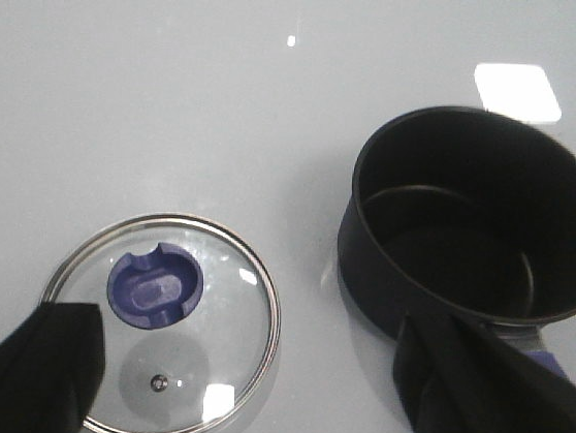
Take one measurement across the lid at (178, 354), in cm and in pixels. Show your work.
True size: about 17.3 cm
Opposite edges: (133, 219), (204, 430)
Apparent size = sqrt((204 - 133)^2 + (430 - 219)^2) = 223 px
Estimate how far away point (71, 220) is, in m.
0.41
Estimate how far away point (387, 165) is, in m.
0.40
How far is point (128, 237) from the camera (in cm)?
40.8
